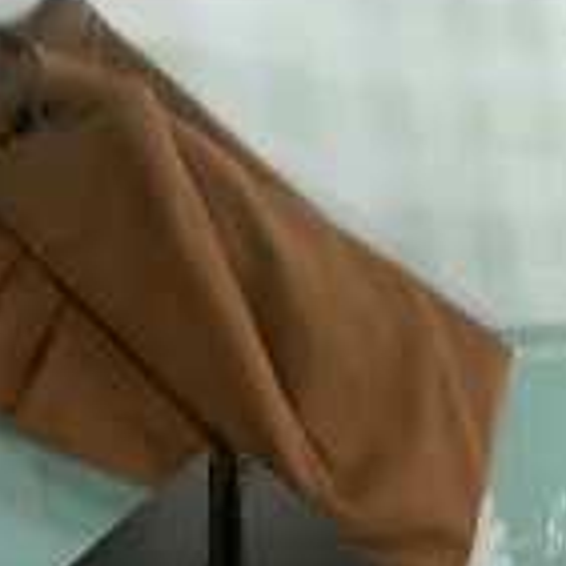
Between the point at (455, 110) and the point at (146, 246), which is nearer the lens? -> The point at (146, 246).
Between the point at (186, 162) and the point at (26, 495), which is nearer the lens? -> The point at (26, 495).
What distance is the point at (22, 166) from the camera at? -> 392 millimetres.
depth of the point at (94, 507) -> 398 millimetres.
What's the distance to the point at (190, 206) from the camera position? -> 411 millimetres.
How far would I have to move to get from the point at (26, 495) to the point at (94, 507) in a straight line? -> 31 millimetres.
